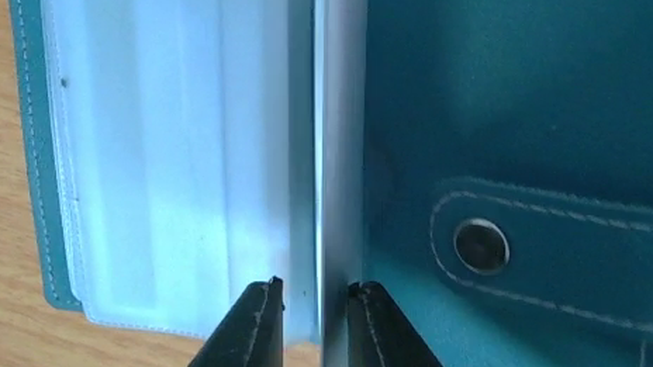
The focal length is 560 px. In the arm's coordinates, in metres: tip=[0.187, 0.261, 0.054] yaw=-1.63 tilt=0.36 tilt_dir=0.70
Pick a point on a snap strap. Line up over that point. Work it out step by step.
Snap strap: pixel (629, 270)
Where the gripper would land: (324, 292)
Gap right in the picture ≈ 0.047 m
Gap up in the picture ≈ 0.015 m
Picture right, in the arm's axes = (cos(yaw), sin(yaw)) = (cos(-1.63), sin(-1.63)) = (-0.059, -0.998)
Picture up, in the arm's axes = (-sin(yaw), cos(yaw)) = (0.998, -0.059)
Move = gap right × picture right + gap up × picture up = 0.047 × (-0.059, -0.998) + 0.015 × (0.998, -0.059) = (0.012, -0.048) m
Target = tip + move = (0.187, 0.261) + (0.012, -0.048) = (0.199, 0.213) m
Length of the move = √(0.012² + (-0.048)²) = 0.049 m
Lined up to begin with (within 0.02 m)? 0.049 ≥ 0.02, so no
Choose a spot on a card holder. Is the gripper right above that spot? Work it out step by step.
Card holder: pixel (507, 71)
Where the gripper would land: (324, 292)
Gap right in the picture ≈ 0.030 m
Gap up in the picture ≈ 0.041 m
Picture right, in the arm's axes = (cos(yaw), sin(yaw)) = (cos(-1.63), sin(-1.63)) = (-0.059, -0.998)
Picture up, in the arm's axes = (-sin(yaw), cos(yaw)) = (0.998, -0.059)
Move = gap right × picture right + gap up × picture up = 0.030 × (-0.059, -0.998) + 0.041 × (0.998, -0.059) = (0.039, -0.032) m
Target = tip + move = (0.187, 0.261) + (0.039, -0.032) = (0.226, 0.229) m
Length of the move = √(0.039² + (-0.032)²) = 0.050 m
Lined up (within 0.02 m)? 0.050 ≥ 0.02, so no
